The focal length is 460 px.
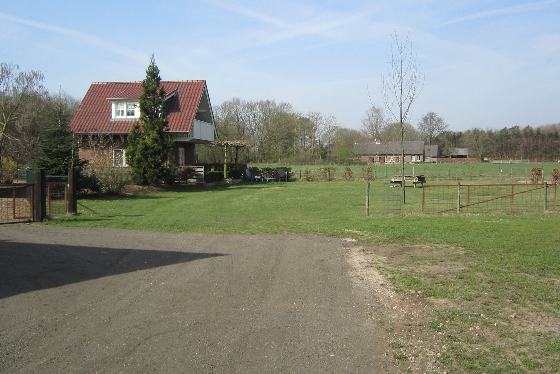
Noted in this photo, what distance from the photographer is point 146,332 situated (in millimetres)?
5209

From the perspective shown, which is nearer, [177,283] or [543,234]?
[177,283]

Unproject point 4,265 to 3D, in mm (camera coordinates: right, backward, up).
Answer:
(-4976, -8223, -1413)

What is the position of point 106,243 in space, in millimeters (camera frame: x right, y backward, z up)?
(-4042, -10646, -1299)

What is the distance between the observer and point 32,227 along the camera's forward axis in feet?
41.4

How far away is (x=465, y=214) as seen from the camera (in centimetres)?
1677

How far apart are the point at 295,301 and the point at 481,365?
264cm

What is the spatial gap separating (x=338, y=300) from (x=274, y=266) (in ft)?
7.19

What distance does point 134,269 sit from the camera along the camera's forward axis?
27.0 feet

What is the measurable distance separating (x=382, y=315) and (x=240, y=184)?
2937cm

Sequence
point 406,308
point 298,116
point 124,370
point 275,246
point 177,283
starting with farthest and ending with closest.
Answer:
point 298,116 > point 275,246 > point 177,283 > point 406,308 > point 124,370

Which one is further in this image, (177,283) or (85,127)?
(85,127)

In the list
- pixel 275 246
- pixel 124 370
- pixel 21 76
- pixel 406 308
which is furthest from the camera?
pixel 21 76

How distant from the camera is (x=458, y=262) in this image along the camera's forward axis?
8.66 meters

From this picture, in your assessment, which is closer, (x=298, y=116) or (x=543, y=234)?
(x=543, y=234)

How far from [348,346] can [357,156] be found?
226 ft

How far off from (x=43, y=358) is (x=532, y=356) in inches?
188

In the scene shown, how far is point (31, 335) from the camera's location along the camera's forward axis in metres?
5.11

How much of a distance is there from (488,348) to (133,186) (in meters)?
23.0

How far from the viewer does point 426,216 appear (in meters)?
16.0

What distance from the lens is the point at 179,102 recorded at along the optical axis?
3310cm

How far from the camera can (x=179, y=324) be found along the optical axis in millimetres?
5469

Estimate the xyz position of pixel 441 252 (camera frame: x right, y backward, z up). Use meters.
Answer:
(3.36, -9.66, -1.35)
